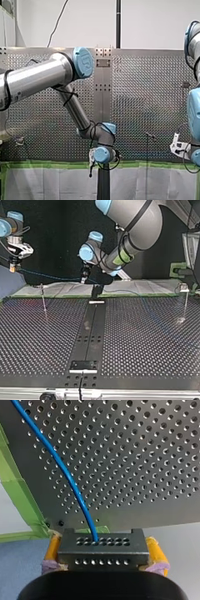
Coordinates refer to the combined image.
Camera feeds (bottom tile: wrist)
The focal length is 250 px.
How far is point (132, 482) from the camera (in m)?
0.416
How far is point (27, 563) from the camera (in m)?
0.667
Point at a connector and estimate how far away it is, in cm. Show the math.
Location: (103, 547)
Edge pixels: (57, 549), (148, 550)
Size in the image = sqrt((148 - 57)**2 + (550 - 549)**2) = 91 px
Physical size ~ 4.5 cm
Distance = focal length * physical size / size in the image = 250 * 4.5 / 91 = 12.4 cm
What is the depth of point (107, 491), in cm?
43.2
